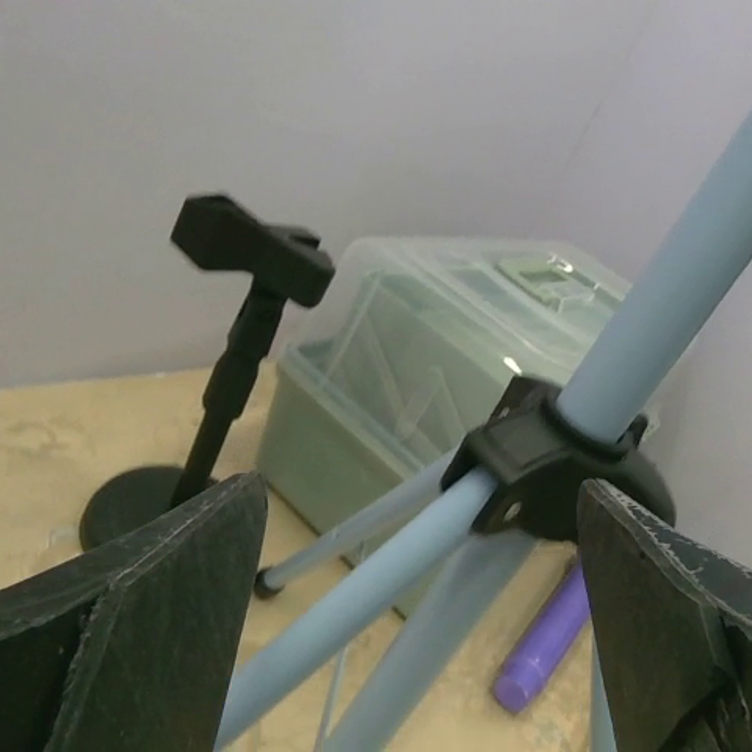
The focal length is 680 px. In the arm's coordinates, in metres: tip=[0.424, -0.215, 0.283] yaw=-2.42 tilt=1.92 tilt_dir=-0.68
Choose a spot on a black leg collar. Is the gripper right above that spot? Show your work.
Black leg collar: pixel (535, 472)
Spot straight below the gripper: (355, 607)
Error right in the picture: about 0.024 m
Error up in the picture: about 0.009 m
Picture right, in the arm's axes = (cos(yaw), sin(yaw)) = (cos(-2.42), sin(-2.42)) = (-0.751, -0.661)
Picture up, in the arm's axes = (-sin(yaw), cos(yaw)) = (0.661, -0.751)
Move = error right * picture right + error up * picture up = 0.024 * (-0.751, -0.661) + 0.009 * (0.661, -0.751) = (-0.012, -0.023) m
Target = tip + move = (0.424, -0.215) + (-0.012, -0.023) = (0.412, -0.238) m
Distance to move = sqrt((-0.012)^2 + (-0.023)^2) = 0.026 m
Lined up (within 0.02 m)? 0.026 >= 0.02, so no
